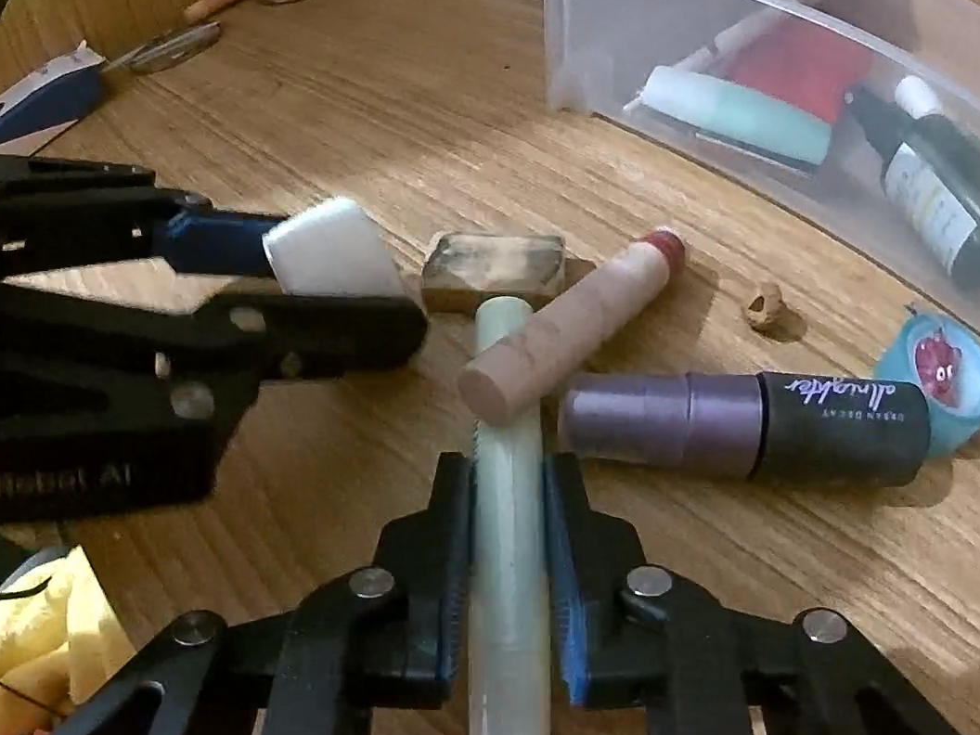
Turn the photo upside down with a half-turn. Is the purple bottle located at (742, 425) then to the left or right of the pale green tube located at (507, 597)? Left.
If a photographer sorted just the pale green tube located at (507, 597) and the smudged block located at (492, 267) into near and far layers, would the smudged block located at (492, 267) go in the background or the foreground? The background.
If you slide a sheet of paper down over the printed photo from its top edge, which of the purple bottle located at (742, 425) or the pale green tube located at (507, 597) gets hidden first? The purple bottle.
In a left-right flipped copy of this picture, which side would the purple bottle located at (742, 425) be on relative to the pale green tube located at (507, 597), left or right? Left.
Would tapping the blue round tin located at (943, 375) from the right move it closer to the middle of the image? Yes.
